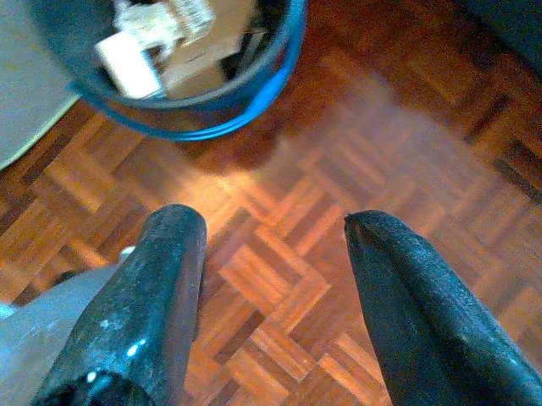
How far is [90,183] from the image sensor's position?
2.123 feet

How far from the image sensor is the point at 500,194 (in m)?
0.643

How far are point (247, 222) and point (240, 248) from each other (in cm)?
5.0

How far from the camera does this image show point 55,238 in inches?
25.63

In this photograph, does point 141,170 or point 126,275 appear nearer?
point 126,275

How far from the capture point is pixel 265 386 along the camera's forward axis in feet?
2.082

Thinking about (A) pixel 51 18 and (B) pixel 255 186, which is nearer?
(A) pixel 51 18

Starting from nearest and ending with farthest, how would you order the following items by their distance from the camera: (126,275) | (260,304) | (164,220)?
1. (126,275)
2. (164,220)
3. (260,304)

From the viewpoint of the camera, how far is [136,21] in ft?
1.635

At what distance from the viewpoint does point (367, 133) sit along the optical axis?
2.102 ft

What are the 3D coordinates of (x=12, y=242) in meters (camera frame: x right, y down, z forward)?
(-0.499, 0.077, 0.650)

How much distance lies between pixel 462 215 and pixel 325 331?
0.342 metres

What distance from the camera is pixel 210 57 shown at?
0.452 metres

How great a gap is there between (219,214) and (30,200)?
0.370 m

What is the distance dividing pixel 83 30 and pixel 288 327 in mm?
576

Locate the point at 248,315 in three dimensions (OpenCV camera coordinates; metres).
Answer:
(-0.041, 0.212, 0.635)

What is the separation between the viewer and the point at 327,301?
632 mm

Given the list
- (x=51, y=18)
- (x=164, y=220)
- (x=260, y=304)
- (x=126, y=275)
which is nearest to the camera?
(x=126, y=275)

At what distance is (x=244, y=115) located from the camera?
18.38 inches

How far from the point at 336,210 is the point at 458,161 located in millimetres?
251

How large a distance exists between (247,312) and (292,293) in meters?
0.091

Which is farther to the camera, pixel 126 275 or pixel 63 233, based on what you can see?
pixel 63 233

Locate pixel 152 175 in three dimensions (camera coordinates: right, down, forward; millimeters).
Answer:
(-226, -51, 646)
